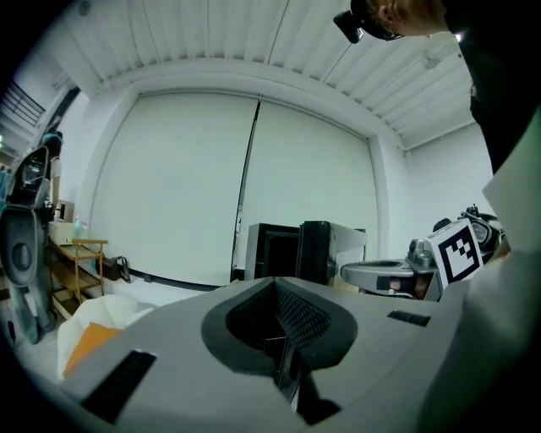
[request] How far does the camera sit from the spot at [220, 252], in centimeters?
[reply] About 100.9 centimeters.
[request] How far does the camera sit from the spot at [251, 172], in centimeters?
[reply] About 114.2 centimeters.
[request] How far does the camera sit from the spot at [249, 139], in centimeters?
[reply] About 115.3 centimeters.
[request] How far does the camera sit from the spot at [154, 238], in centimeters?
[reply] About 86.4 centimeters.
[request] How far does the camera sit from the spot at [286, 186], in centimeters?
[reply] About 121.1 centimeters.
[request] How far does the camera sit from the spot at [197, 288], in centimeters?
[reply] About 96.7 centimeters.
